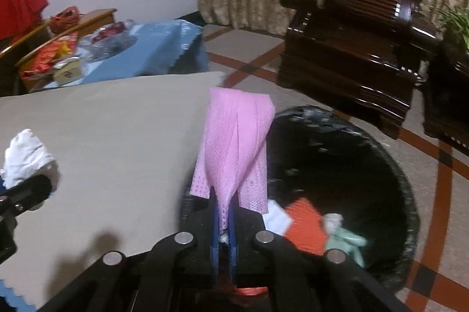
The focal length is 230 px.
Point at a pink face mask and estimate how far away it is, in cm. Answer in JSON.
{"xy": [235, 152], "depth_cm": 11.6}
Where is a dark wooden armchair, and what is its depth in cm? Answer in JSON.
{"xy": [354, 28], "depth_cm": 129.5}
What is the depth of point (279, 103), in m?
1.278
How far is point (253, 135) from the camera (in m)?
0.122
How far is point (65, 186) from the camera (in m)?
0.361
